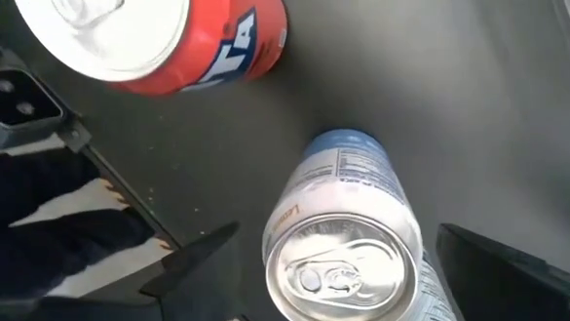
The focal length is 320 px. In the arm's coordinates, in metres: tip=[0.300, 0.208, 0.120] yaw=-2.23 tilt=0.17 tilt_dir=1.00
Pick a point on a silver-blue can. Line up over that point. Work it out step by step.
Silver-blue can: at (343, 256)
Spot straight below the gripper: (344, 226)
Offset right in the image: about 0.001 m
Offset up in the image: about -0.012 m
Image right, in the arm's axes = (cos(yaw), sin(yaw)) = (cos(-2.23), sin(-2.23)) = (-0.612, -0.790)
Image up, in the arm's axes = (-sin(yaw), cos(yaw)) = (0.790, -0.612)
Move = offset right * image right + offset up * image up = 0.001 * (-0.612, -0.790) + (-0.012) * (0.790, -0.612) = (-0.010, 0.007) m
New position = tip + move = (0.300, 0.208) + (-0.010, 0.007) = (0.290, 0.215) m
Distance to move = sqrt((-0.010)^2 + 0.007^2) = 0.012 m
Lined up before the move (within 0.02 m)? 0.012 < 0.02, so yes
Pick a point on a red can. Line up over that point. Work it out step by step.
Red can: at (161, 40)
Spot straight below the gripper: (344, 226)
Offset right in the image: about -0.057 m
Offset up in the image: about 0.061 m
Image right, in the arm's axes = (cos(yaw), sin(yaw)) = (cos(-2.23), sin(-2.23)) = (-0.612, -0.790)
Image up, in the arm's axes = (-sin(yaw), cos(yaw)) = (0.790, -0.612)
Move = offset right * image right + offset up * image up = -0.057 * (-0.612, -0.790) + 0.061 * (0.790, -0.612) = (0.083, 0.008) m
New position = tip + move = (0.300, 0.208) + (0.083, 0.008) = (0.383, 0.216) m
Distance to move = sqrt(0.083^2 + 0.008^2) = 0.083 m
Lined up before the move (within 0.02 m)? 0.083 >= 0.02, so no
